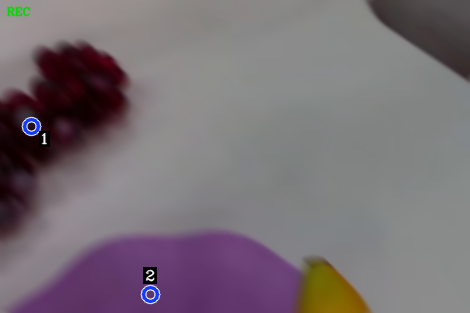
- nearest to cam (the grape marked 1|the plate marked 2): The plate.
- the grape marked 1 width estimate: 1.9 cm.
